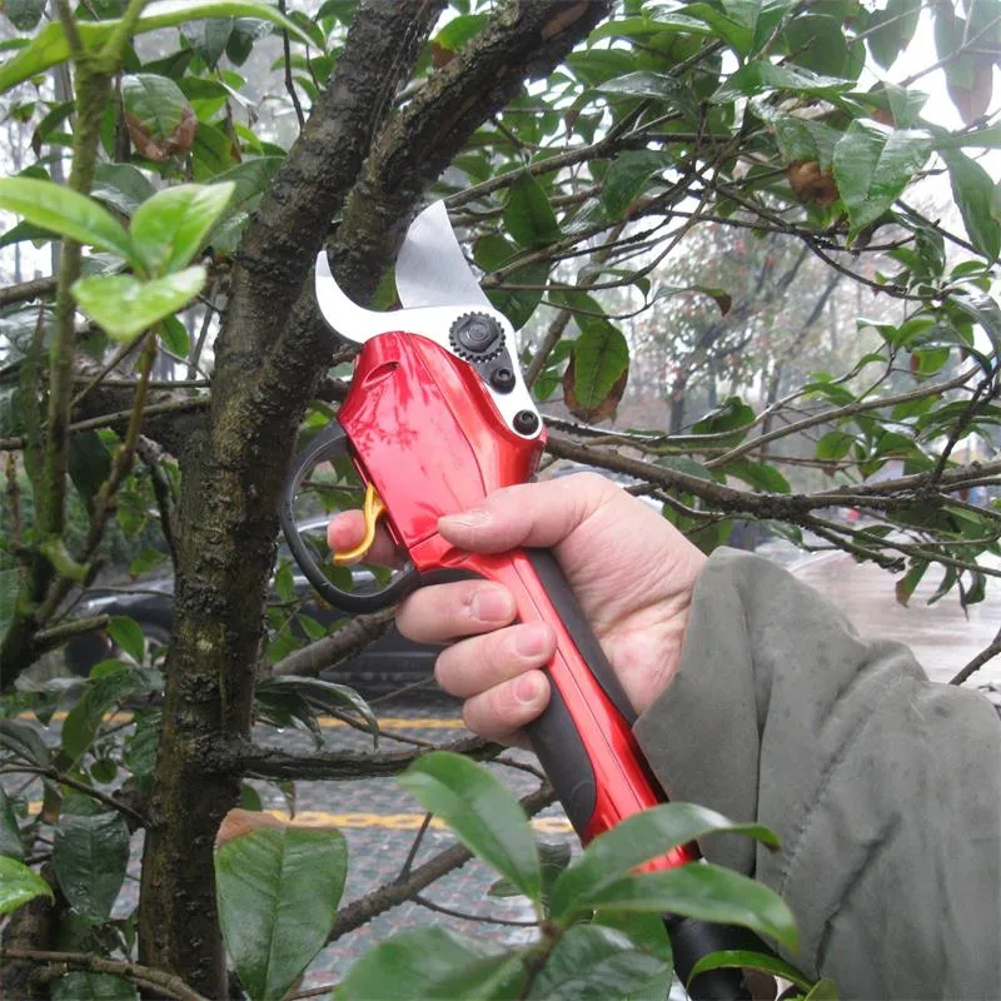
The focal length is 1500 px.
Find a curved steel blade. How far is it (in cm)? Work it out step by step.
Pixel: (436, 265)
Edges: (418, 215), (449, 304)
Apparent span = √((449 - 418)² + (304 - 215)²) = 94 px
True span ≈ 4.0 cm
Distance from the camera = focal length · true span / apparent span = 1500 · 4.0 / 94 = 63.8 cm
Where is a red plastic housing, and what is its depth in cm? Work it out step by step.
Pixel: (452, 472)
Edges: (373, 340), (670, 862)
Apparent span = √((670 - 373)² + (862 - 340)²) = 601 px
True span ≈ 24.5 cm
Distance from the camera = focal length · true span / apparent span = 1500 · 24.5 / 601 = 61.1 cm
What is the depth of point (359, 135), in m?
0.58
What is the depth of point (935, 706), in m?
0.56
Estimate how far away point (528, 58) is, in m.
0.56
